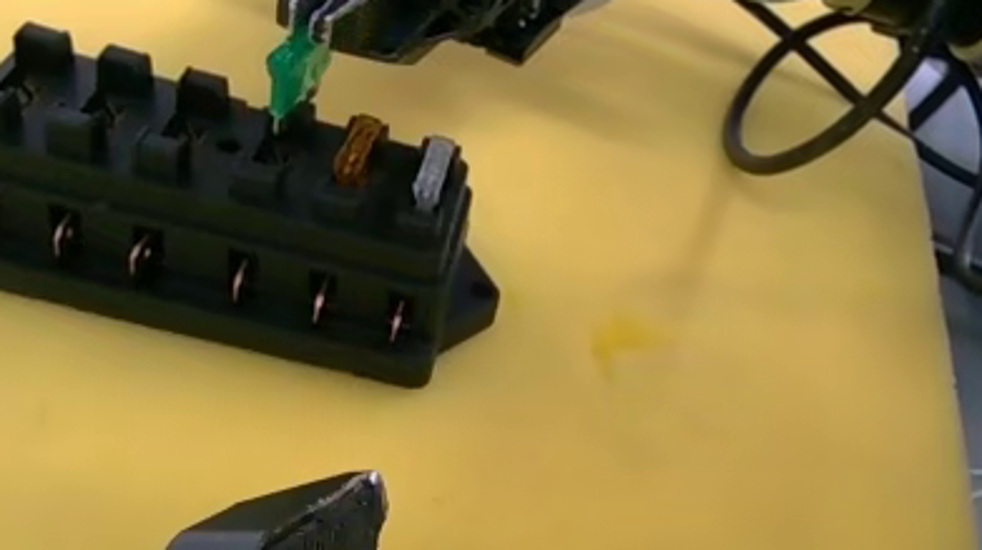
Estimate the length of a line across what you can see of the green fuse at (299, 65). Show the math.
True size ≈ 1.5 cm
Edge pixels: (269, 101), (321, 41)
Apparent size = √((321 − 269)² + (101 − 41)²) = 79 px
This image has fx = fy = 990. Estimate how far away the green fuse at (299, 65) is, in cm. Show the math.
Distance from the camera = focal length × true size ÷ apparent size = 990 × 1.5 ÷ 79 = 18.8 cm
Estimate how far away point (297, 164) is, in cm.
19.6
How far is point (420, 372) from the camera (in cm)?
20.2
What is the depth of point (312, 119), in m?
0.20
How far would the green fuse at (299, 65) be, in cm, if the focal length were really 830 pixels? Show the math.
Distance from the camera = focal length × true size ÷ apparent size = 830 × 1.5 ÷ 79 = 15.8 cm
